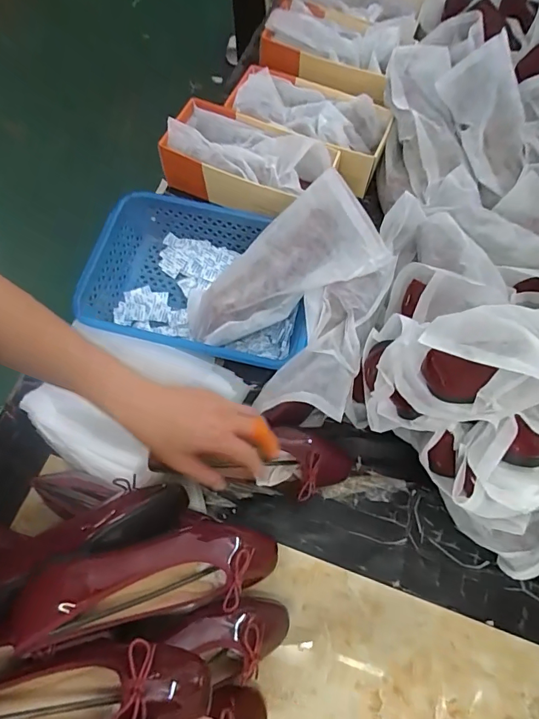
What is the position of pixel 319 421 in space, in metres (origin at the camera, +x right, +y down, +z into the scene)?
(0.071, 0.088, 0.624)

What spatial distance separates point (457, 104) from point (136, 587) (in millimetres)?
776

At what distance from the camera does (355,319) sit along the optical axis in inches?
22.80

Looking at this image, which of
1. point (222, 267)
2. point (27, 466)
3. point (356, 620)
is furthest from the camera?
point (222, 267)

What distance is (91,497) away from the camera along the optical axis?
1.756ft

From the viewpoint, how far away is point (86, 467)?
22.37 inches

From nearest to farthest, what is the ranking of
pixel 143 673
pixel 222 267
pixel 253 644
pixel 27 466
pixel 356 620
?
pixel 143 673 → pixel 253 644 → pixel 356 620 → pixel 27 466 → pixel 222 267

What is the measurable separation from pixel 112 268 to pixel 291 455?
38.7cm

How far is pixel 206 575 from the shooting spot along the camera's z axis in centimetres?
47.0

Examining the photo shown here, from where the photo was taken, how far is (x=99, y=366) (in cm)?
40.4

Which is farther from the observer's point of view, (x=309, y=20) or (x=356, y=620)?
(x=309, y=20)

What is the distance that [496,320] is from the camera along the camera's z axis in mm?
410

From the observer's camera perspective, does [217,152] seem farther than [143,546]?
Yes

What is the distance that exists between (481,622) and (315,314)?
42.6 cm

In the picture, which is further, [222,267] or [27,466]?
[222,267]

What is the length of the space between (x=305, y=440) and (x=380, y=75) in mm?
662

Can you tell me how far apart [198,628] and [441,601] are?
28.7 centimetres

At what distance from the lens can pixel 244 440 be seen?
1.423 feet

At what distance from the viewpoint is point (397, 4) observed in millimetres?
905

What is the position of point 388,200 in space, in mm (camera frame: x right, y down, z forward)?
(202, -271, 750)

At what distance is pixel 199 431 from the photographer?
1.337ft

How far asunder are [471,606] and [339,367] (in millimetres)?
325

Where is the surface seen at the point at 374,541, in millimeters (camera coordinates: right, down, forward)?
(135, 234, 567)
